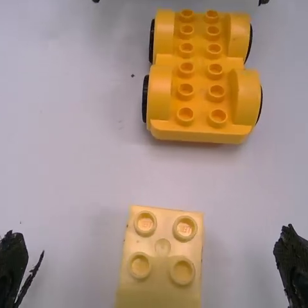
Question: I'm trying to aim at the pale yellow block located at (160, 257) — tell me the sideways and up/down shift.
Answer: 0.005 meters to the right, 0.007 meters down

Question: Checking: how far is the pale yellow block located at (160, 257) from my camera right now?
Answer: ~0.099 meters

